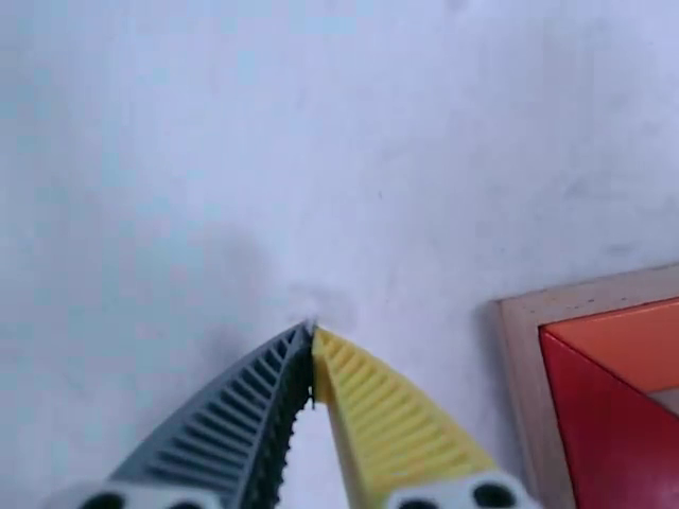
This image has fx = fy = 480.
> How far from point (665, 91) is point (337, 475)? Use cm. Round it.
16
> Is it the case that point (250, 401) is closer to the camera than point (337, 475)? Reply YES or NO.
YES
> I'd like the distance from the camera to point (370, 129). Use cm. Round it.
16
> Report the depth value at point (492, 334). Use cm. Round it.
15
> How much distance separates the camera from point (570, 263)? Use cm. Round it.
15
